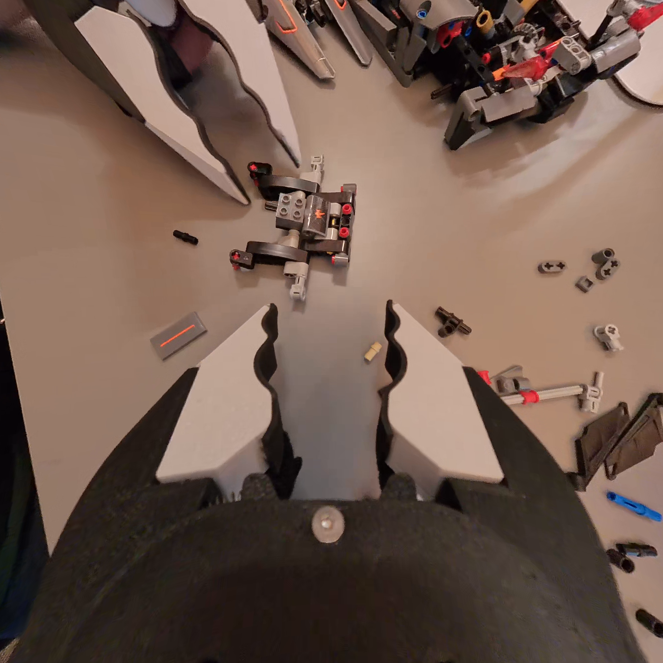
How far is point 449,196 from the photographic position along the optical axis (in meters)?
0.192

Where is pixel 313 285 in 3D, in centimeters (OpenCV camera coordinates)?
(-1.2, -3.0, 18.3)

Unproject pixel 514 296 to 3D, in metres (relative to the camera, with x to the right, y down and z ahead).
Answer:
(0.117, -0.023, 0.177)

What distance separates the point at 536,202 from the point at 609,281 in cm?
6.9

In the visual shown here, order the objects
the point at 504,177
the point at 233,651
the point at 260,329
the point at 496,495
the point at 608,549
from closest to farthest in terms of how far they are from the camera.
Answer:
the point at 233,651
the point at 496,495
the point at 260,329
the point at 608,549
the point at 504,177

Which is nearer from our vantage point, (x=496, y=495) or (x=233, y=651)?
(x=233, y=651)

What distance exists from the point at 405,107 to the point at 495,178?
0.280 ft

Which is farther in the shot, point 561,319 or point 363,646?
point 561,319

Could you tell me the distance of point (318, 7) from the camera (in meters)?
0.204

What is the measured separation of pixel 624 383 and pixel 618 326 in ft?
0.114

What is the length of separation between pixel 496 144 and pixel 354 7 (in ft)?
0.516

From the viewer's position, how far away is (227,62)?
0.219 meters

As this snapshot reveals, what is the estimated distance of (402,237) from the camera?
18.8 cm

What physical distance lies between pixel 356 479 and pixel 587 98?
312mm

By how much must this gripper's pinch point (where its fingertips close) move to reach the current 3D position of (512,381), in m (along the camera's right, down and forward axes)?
(0.104, 0.044, 0.008)

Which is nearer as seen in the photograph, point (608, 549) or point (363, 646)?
point (363, 646)

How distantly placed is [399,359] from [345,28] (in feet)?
0.868

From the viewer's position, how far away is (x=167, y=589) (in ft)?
0.137

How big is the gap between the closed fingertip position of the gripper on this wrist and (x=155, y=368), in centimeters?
11.9

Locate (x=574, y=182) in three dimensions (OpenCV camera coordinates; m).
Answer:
(0.167, -0.102, 0.191)

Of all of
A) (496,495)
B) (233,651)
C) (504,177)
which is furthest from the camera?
(504,177)

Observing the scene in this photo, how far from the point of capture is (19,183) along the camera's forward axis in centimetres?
20.2

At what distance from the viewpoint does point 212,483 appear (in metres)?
0.060

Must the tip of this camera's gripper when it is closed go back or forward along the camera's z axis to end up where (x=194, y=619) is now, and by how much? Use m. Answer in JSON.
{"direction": "back", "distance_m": 0.113}

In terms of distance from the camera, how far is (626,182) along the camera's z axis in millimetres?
190

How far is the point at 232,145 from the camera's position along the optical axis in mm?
205

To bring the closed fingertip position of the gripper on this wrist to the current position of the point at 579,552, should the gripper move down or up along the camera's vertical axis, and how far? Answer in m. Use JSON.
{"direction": "down", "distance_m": 0.054}
